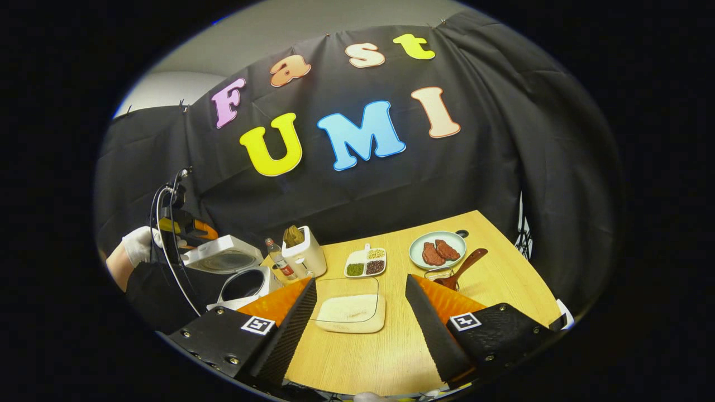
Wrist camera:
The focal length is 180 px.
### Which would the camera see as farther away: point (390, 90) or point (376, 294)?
Point (390, 90).

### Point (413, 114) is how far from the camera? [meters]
~0.714 m.

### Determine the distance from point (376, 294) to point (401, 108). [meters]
~0.853 m.

